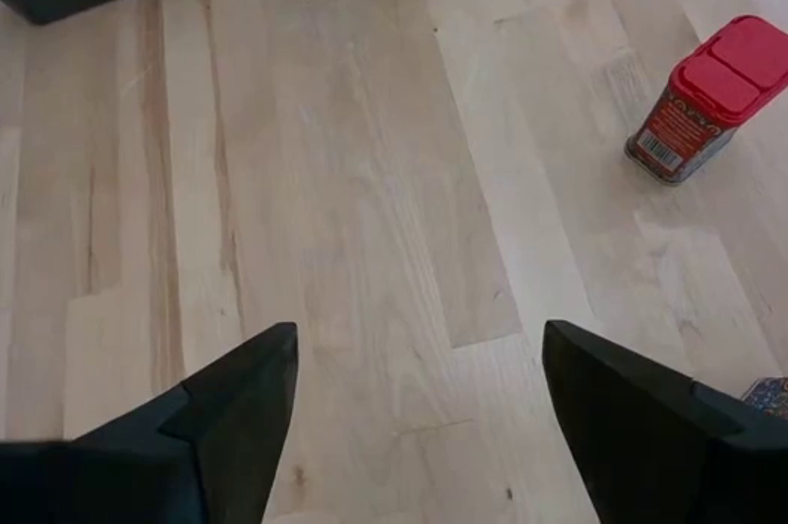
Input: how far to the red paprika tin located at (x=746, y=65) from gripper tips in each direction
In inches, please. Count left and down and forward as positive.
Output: (-7.7, -2.4, +7.4)
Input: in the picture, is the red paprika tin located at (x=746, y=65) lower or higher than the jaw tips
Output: higher
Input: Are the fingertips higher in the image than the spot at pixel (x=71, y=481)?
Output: yes
